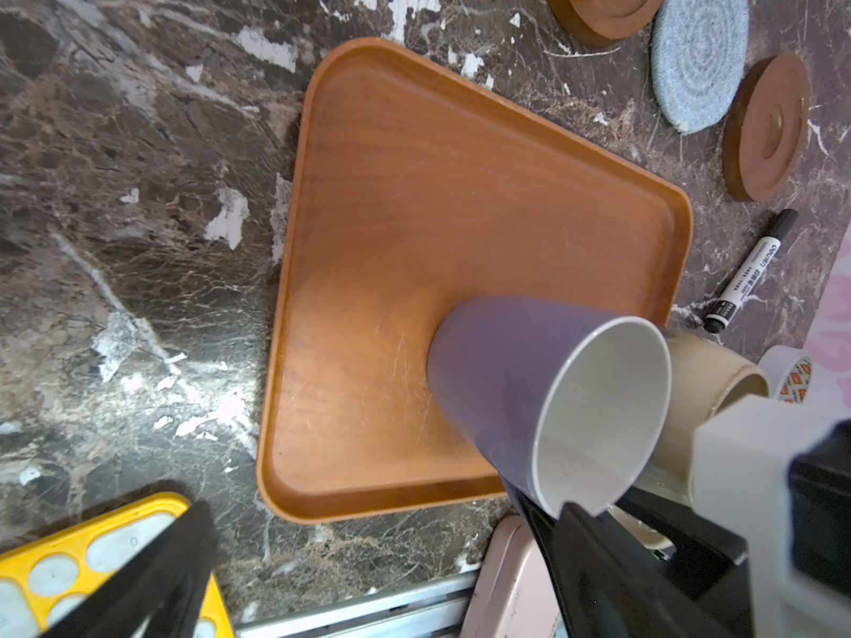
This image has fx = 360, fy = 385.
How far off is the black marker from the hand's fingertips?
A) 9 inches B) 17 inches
B)
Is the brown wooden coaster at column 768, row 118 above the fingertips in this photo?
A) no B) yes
B)
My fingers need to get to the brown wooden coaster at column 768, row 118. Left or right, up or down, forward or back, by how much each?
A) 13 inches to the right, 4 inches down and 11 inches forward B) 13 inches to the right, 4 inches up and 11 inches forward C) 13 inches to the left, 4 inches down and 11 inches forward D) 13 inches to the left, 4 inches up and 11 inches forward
B)
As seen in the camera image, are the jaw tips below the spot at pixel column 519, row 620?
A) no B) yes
A)
